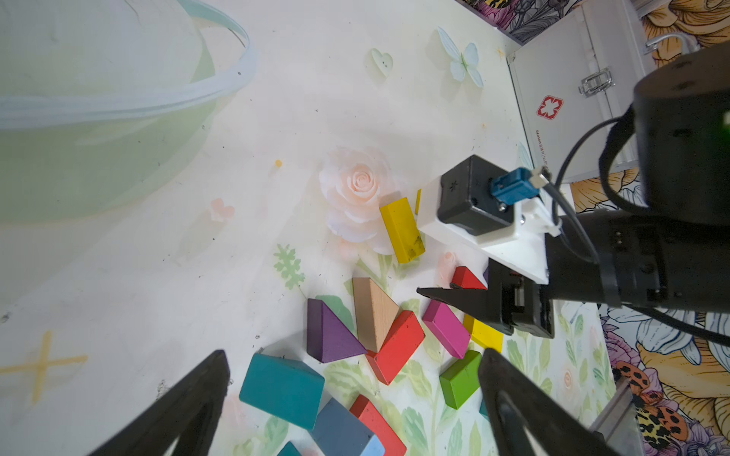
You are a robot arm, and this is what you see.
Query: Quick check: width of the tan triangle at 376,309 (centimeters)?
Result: Width-wise, the tan triangle at 376,309 comes in at 3.9 cm.
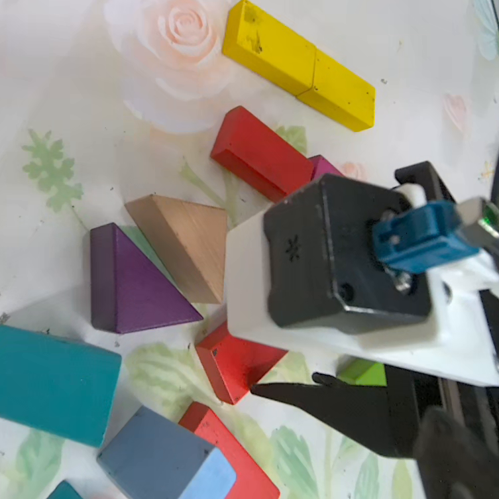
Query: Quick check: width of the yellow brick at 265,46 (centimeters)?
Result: Width-wise, the yellow brick at 265,46 comes in at 3.3 cm.
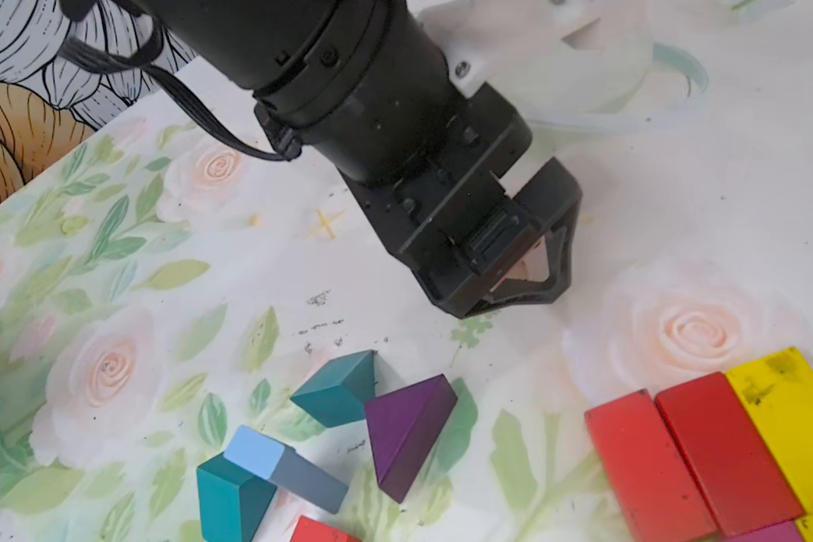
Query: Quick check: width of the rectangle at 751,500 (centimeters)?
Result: Width-wise, the rectangle at 751,500 comes in at 3.0 cm.
